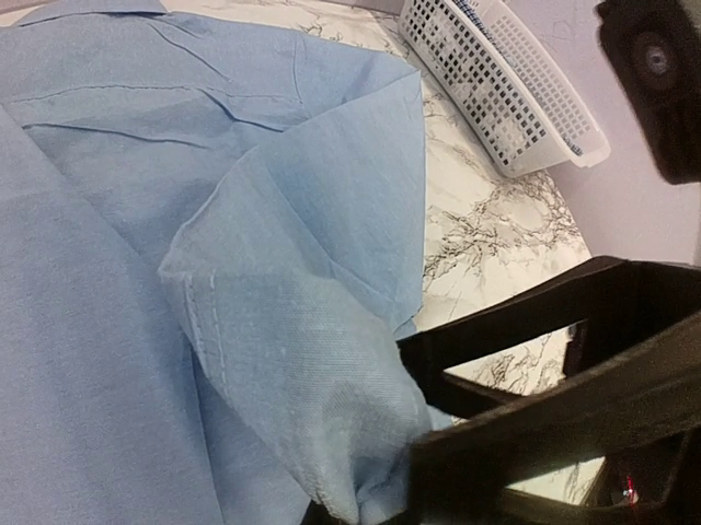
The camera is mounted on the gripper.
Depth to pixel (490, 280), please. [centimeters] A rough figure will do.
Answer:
35
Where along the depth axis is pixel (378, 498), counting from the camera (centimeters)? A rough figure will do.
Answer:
7
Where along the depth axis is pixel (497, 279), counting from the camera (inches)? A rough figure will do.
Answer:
14
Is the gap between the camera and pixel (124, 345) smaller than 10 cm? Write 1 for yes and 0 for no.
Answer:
0
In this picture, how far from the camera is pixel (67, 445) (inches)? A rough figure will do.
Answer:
6
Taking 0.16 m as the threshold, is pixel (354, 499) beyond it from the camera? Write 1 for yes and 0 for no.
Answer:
0
